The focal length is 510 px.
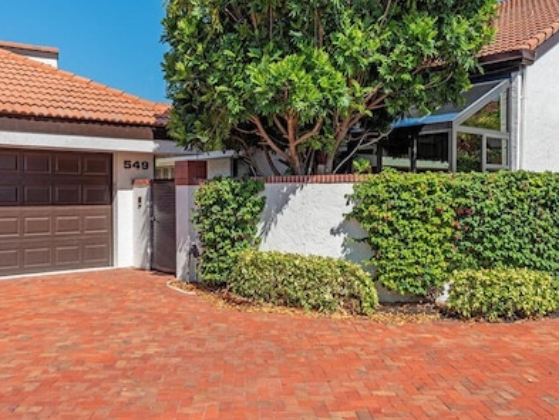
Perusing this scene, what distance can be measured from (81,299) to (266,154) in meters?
5.04

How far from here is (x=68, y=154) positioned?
13.2m

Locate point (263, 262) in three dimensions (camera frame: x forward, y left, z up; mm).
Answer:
(9712, 304, -990)

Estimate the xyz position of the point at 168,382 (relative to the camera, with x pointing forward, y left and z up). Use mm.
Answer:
(5689, 1236, -1909)

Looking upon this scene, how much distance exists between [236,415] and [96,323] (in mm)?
4136

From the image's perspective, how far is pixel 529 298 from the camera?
8750 mm

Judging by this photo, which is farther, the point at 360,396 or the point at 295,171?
the point at 295,171

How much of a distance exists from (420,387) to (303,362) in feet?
4.72

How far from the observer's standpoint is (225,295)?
10.2m

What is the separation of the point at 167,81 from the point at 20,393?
6.99 m

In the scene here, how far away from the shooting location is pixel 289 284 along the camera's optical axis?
9.30 meters

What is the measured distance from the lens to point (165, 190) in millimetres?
13021

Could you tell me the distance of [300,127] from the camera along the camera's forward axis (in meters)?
10.4

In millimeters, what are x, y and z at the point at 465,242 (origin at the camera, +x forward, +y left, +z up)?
(9207, -3256, -571)

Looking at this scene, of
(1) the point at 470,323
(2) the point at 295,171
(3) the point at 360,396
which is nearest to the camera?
(3) the point at 360,396

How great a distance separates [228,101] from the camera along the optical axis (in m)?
9.01

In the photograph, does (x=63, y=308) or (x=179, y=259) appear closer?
(x=63, y=308)

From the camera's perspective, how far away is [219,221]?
1068cm

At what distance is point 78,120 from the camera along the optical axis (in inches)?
490

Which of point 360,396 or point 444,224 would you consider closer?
point 360,396

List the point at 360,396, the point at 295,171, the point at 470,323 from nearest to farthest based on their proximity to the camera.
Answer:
the point at 360,396, the point at 470,323, the point at 295,171

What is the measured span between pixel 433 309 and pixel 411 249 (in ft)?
3.70

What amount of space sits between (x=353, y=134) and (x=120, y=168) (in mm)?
6414
